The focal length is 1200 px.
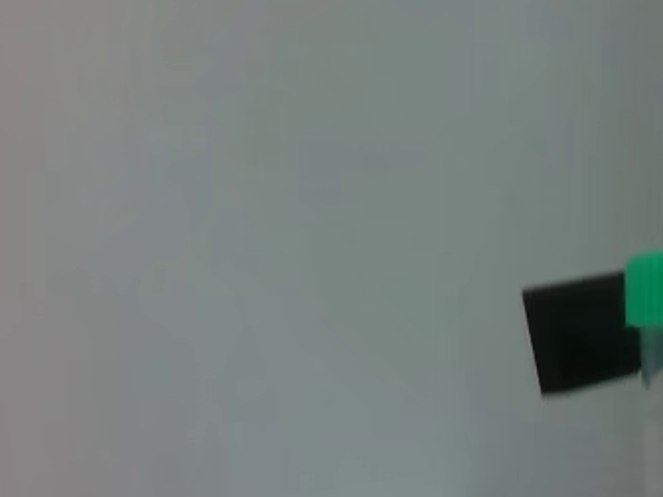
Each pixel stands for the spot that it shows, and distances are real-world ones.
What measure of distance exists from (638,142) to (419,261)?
323mm

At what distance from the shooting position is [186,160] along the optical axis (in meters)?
0.513

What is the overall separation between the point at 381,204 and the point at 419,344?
85mm

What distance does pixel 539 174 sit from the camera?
2.555 ft

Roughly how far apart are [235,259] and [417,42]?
0.190 meters

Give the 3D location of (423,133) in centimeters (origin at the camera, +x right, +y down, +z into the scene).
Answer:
(5.1, -6.4, 66.4)

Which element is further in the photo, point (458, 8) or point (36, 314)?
point (458, 8)

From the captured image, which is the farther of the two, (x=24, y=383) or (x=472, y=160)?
(x=472, y=160)

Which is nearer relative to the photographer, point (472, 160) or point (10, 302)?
point (10, 302)

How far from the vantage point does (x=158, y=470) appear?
1.644 ft

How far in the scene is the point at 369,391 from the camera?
24.58 inches

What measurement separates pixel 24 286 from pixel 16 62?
0.265 feet

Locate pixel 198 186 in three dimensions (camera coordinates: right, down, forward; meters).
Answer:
(-0.057, -0.027, 0.518)

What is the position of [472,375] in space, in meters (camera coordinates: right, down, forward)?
(0.084, 0.076, 0.713)

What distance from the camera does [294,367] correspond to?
0.573 m

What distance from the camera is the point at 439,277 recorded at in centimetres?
68.0

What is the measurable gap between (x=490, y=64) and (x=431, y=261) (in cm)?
13.5

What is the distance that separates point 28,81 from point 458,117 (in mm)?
308

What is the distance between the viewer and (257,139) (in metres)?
0.550

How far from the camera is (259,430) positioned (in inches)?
21.78

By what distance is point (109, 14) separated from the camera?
1.567ft
